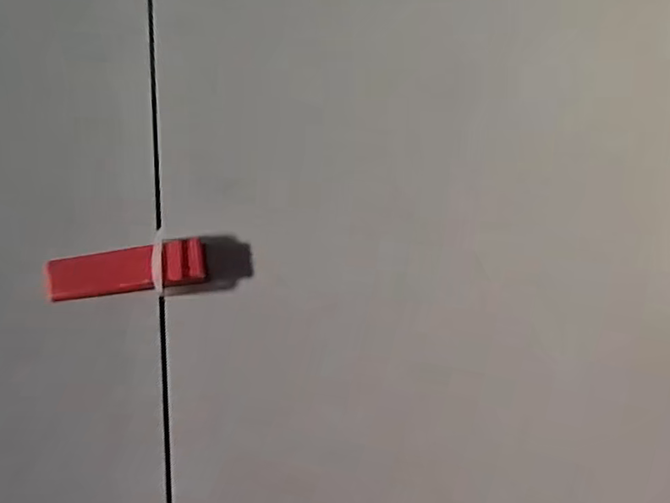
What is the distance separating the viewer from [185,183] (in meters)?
0.319

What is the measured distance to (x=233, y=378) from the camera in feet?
0.971

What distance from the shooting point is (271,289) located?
1.012ft

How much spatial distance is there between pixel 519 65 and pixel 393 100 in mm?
102

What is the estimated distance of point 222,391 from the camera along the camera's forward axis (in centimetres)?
29.3

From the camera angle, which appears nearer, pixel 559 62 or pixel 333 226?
pixel 333 226

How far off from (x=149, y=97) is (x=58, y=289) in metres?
0.110

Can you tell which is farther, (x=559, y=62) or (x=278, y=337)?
(x=559, y=62)

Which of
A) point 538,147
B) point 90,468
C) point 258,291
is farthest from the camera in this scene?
point 538,147

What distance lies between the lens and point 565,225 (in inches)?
15.33

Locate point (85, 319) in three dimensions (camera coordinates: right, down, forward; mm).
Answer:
(-118, 32, 275)

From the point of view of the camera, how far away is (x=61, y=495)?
0.258 metres

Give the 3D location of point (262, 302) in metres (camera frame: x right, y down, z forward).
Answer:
(-0.038, 0.027, 0.306)

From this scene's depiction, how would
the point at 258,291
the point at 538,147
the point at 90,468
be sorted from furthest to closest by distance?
the point at 538,147, the point at 258,291, the point at 90,468

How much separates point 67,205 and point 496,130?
10.03 inches

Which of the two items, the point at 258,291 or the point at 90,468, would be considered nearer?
the point at 90,468

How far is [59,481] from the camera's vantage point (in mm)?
255

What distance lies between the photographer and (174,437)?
277mm

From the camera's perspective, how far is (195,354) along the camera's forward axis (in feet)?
0.927

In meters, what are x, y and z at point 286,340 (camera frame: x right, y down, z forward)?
(-0.026, 0.048, 0.314)

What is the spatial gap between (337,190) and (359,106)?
0.170 feet

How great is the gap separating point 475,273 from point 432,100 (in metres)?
0.110

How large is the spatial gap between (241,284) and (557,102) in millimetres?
245
